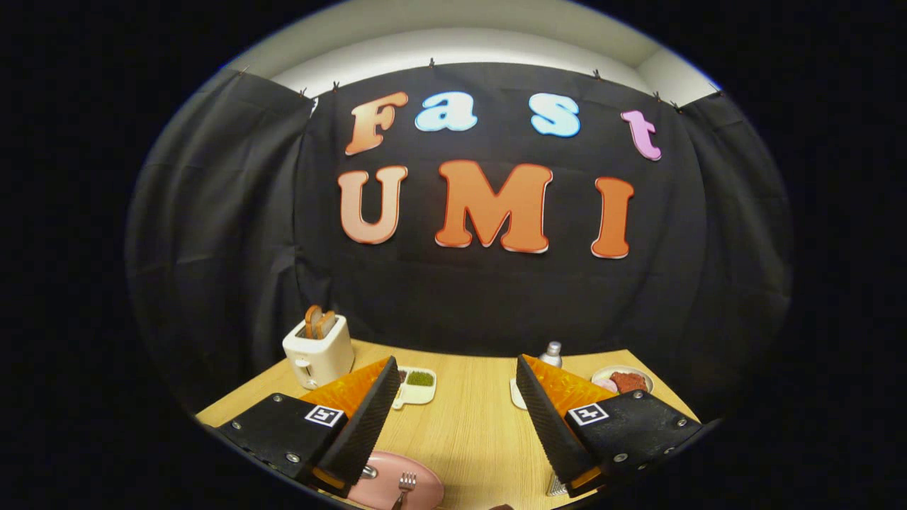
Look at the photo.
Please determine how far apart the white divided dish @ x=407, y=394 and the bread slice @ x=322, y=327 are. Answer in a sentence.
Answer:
A string stretched from the white divided dish @ x=407, y=394 to the bread slice @ x=322, y=327 would measure 27.8cm.
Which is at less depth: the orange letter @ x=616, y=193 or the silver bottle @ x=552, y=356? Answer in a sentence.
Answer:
Of the two, the orange letter @ x=616, y=193 and the silver bottle @ x=552, y=356, the one nearest the camera is the silver bottle.
